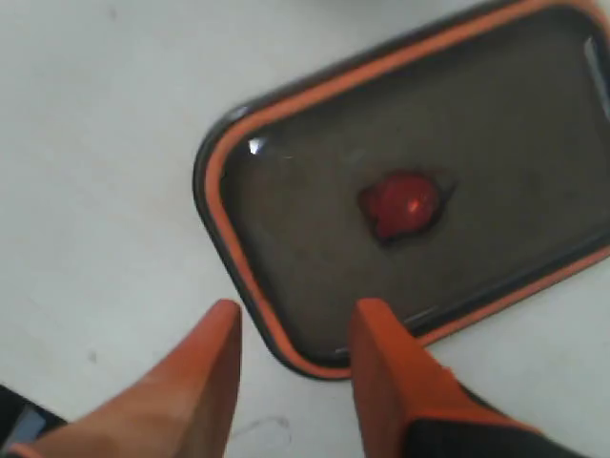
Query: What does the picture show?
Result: A blurry view of a small shiny red object in a dark, orange-rimmed tray on a pale surface, with two orange gripper fingers at the bottom edge.
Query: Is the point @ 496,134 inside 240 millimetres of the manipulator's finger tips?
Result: Yes.
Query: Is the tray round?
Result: No, the tray is rectangular with rounded corners.
